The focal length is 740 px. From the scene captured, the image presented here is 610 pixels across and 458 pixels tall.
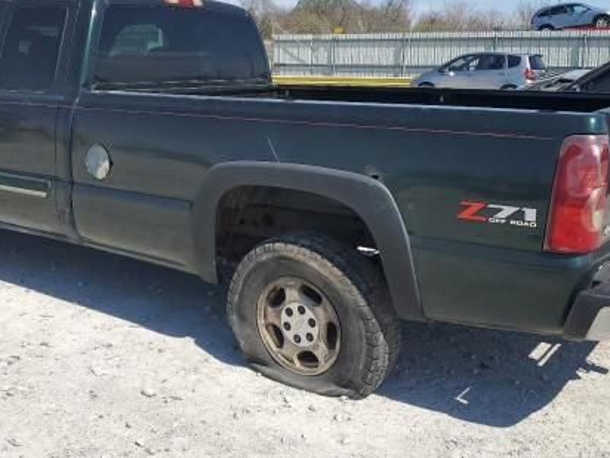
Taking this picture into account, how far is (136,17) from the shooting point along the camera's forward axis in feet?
14.6

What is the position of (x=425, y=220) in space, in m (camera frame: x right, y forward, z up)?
(0.49, 3.05, 0.04)

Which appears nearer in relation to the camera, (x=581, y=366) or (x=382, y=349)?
(x=382, y=349)

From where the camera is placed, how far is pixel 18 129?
171 inches

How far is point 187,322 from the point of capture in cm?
450

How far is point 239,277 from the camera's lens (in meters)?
3.70

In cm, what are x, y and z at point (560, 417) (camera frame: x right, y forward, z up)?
(116, 350, -85)

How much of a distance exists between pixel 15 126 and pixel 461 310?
2865mm

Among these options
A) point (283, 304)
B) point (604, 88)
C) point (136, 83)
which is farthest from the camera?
point (604, 88)

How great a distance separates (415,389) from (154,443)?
4.36 ft

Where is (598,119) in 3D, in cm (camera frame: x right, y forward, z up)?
(106, 272, 40)

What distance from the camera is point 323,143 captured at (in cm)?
323

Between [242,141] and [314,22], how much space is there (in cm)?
5682

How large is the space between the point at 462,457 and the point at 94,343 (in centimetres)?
211

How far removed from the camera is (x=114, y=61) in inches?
169

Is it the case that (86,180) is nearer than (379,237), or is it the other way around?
(379,237)

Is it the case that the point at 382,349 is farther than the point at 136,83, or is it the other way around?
the point at 136,83

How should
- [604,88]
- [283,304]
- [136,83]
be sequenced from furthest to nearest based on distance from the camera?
1. [604,88]
2. [136,83]
3. [283,304]

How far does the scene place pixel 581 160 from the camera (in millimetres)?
2715

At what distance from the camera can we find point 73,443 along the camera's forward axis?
313 centimetres

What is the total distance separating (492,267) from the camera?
9.71ft

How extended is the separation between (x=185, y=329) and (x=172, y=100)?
1435 millimetres

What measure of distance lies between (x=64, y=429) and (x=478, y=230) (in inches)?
77.8
